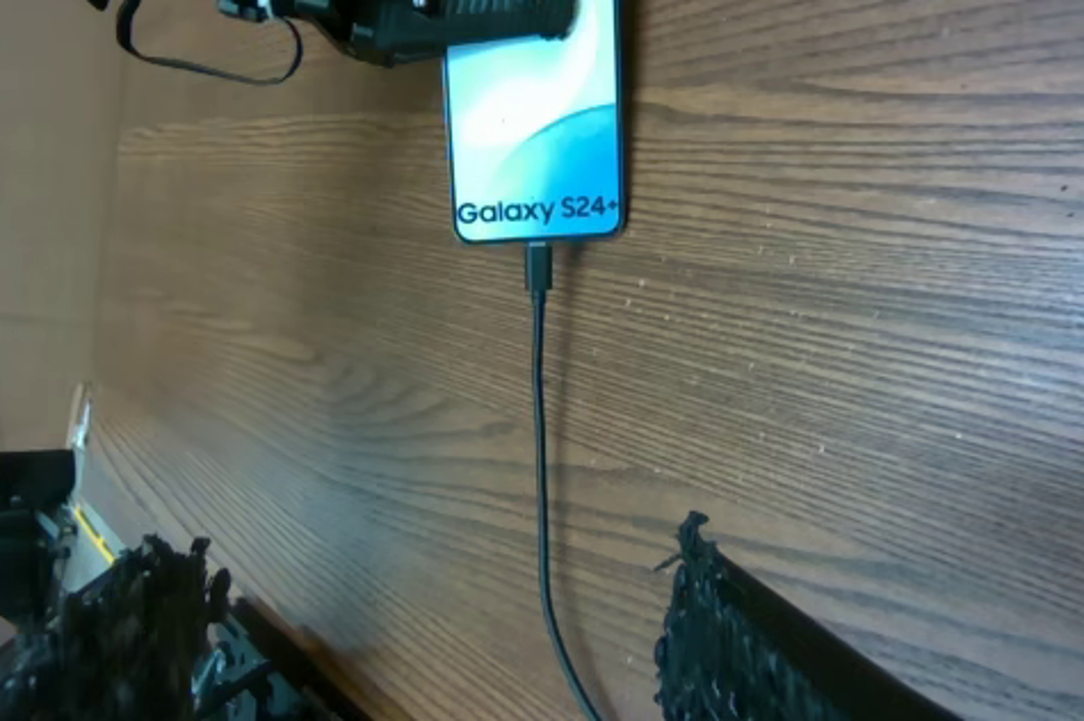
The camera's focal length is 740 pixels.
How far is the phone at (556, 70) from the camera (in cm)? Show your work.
Actual size ≈ 7.4 cm
Edges: (446, 75), (620, 68)
Size in pixels = √((620 − 446)² + (75 − 68)²) = 174 px
Depth = focal length × actual size ÷ size in pixels = 740 × 7.4 ÷ 174 = 31.5 cm
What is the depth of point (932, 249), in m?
0.242
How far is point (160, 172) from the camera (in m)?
0.738
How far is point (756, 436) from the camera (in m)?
0.283
